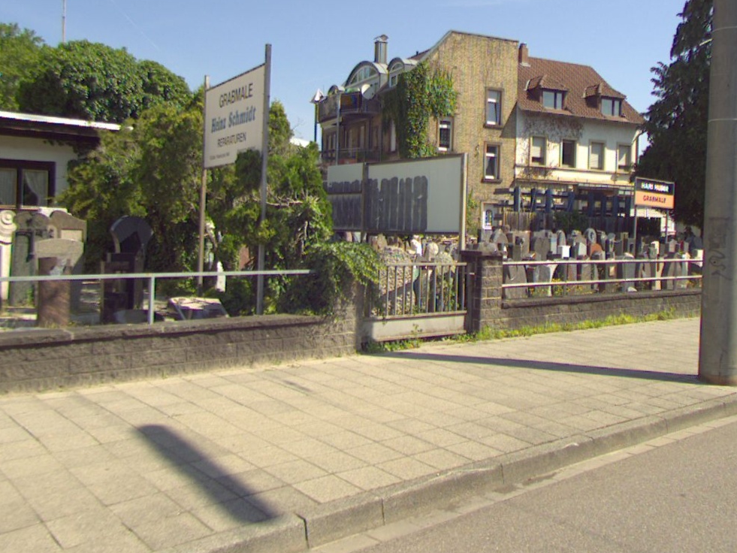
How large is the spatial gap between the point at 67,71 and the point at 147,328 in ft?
37.8

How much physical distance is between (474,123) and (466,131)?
73 cm

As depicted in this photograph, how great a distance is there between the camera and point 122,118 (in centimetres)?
919

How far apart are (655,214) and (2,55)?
3734 cm

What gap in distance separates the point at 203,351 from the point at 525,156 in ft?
129

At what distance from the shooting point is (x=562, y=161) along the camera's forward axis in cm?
4528

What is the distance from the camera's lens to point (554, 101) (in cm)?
4506

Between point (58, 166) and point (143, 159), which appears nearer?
point (143, 159)

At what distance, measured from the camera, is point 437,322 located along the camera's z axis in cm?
870

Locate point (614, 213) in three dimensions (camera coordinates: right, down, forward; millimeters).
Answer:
(11174, -2785, 33819)

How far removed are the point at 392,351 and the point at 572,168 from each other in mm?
40178

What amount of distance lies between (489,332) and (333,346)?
233 cm

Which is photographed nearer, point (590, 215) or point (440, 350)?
point (440, 350)

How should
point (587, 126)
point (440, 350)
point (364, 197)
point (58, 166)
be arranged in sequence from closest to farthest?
point (440, 350) < point (364, 197) < point (58, 166) < point (587, 126)

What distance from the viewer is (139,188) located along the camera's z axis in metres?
9.54

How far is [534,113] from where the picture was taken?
43907 millimetres

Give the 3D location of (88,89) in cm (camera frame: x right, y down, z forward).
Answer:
(-611, -394, 1604)

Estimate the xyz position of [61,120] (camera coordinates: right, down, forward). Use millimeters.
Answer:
(-6001, -2941, 14413)

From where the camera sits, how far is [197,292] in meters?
9.56

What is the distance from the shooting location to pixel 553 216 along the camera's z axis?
101ft

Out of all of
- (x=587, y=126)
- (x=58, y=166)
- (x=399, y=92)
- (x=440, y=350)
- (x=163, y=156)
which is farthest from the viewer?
(x=587, y=126)

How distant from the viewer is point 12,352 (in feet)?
18.4

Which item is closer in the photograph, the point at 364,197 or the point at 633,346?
the point at 633,346
